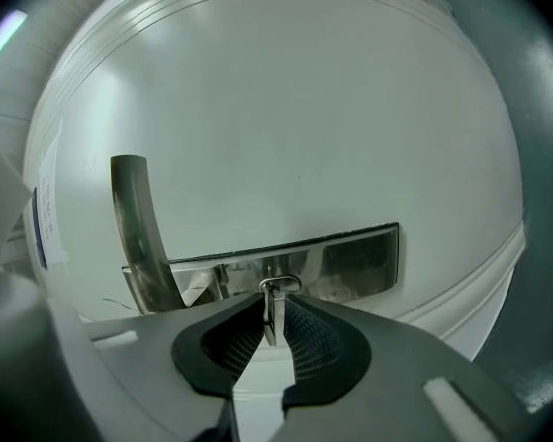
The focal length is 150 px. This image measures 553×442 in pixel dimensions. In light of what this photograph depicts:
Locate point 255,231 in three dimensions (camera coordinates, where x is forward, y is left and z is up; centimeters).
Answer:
(12.5, 1.8, -0.9)

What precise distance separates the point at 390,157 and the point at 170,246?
0.754ft

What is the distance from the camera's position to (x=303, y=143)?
0.386ft

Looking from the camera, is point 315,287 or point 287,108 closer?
point 287,108

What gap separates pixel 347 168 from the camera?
12.1cm

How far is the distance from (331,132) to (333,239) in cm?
9.5

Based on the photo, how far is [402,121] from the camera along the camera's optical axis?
0.115 meters

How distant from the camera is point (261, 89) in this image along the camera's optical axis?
4.23 inches

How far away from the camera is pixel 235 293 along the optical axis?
0.436ft

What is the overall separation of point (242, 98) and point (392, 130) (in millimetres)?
149

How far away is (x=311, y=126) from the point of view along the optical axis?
11.5 cm

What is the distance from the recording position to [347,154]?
12.0 centimetres

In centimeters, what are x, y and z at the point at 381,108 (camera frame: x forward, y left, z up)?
(11.3, -10.7, 11.7)

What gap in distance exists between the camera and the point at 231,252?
0.126 metres

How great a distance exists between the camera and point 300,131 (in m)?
0.116

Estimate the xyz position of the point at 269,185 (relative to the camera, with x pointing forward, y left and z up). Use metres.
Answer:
(0.121, 0.006, 0.029)

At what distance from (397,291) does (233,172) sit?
21.4 centimetres

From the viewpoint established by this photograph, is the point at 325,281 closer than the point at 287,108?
No

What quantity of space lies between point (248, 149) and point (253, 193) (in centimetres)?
3.6

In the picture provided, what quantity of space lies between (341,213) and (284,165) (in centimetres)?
6.5
